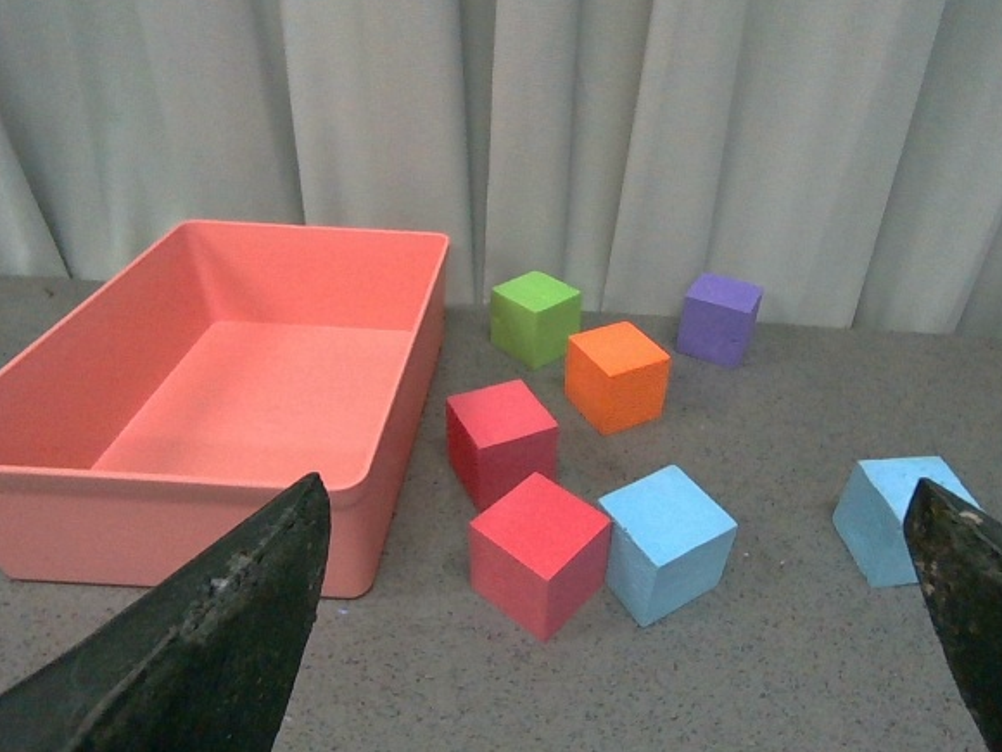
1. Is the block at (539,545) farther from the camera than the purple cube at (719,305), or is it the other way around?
the purple cube
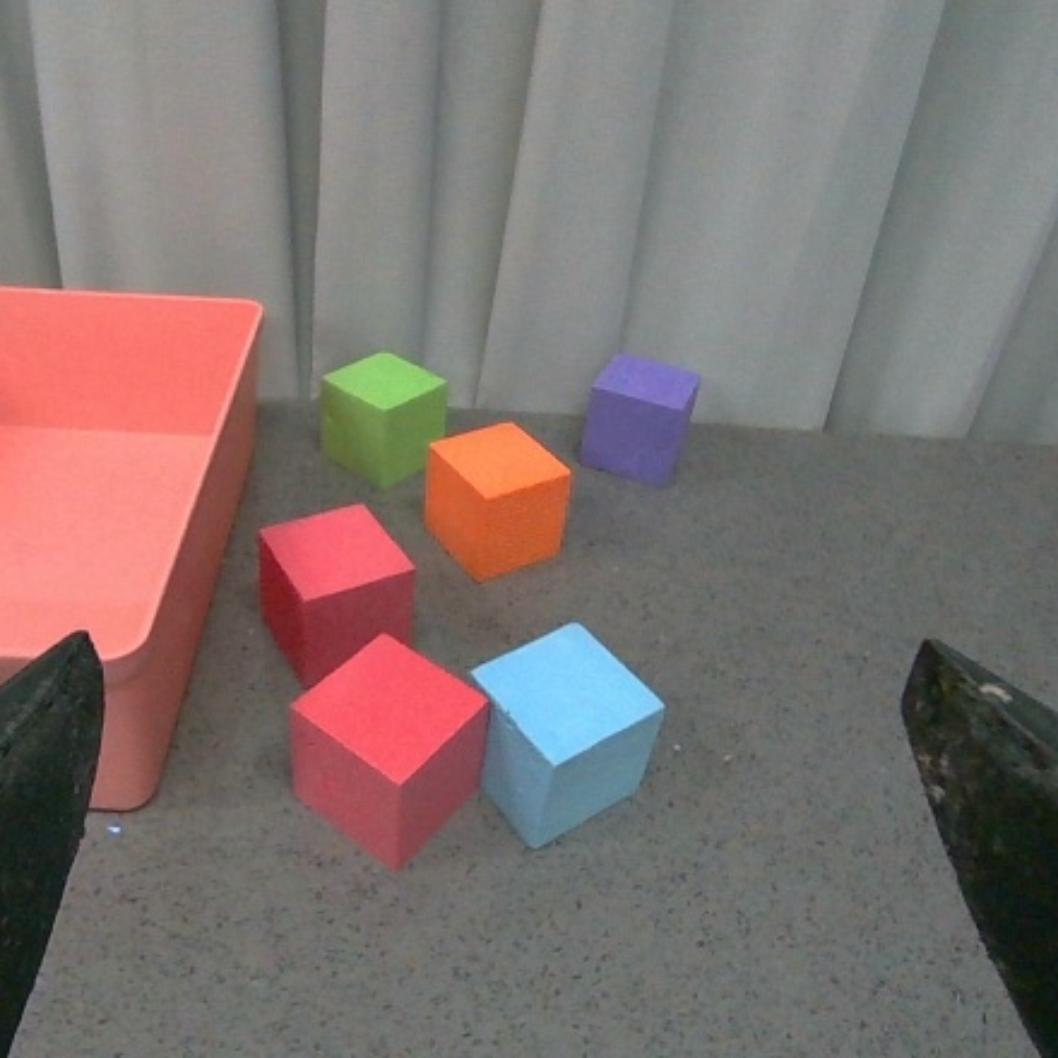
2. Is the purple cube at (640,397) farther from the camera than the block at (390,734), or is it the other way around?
the purple cube
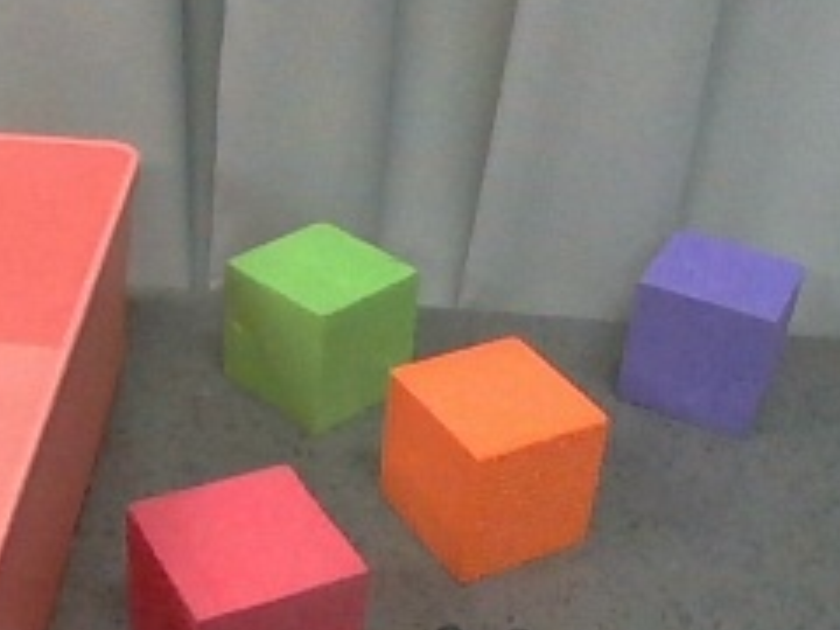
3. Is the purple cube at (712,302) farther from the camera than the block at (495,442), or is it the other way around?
the purple cube
